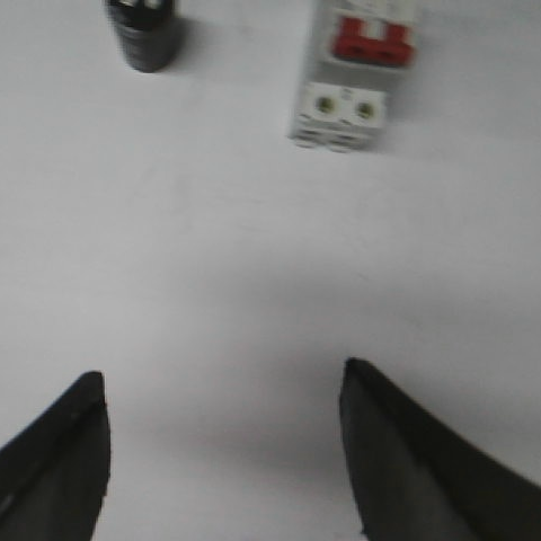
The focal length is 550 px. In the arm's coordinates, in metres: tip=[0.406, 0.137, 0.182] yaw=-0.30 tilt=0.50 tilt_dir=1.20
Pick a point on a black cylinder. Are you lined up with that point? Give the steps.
Black cylinder: pixel (148, 25)
Where the gripper would land: (219, 366)
Offset right in the picture ≈ -0.030 m
Offset up in the picture ≈ 0.147 m
Picture right, in the arm's axes = (cos(yaw), sin(yaw)) = (cos(-0.30), sin(-0.30)) = (0.955, -0.296)
Picture up, in the arm's axes = (-sin(yaw), cos(yaw)) = (0.296, 0.955)
Move = offset right × picture right + offset up × picture up = -0.030 × (0.955, -0.296) + 0.147 × (0.296, 0.955) = (0.015, 0.149) m
New position = tip + move = (0.406, 0.137) + (0.015, 0.149) = (0.421, 0.286) m
Length of the move = √(0.015² + 0.149²) = 0.150 m
Lined up (within 0.02 m)? 0.150 ≥ 0.02, so no
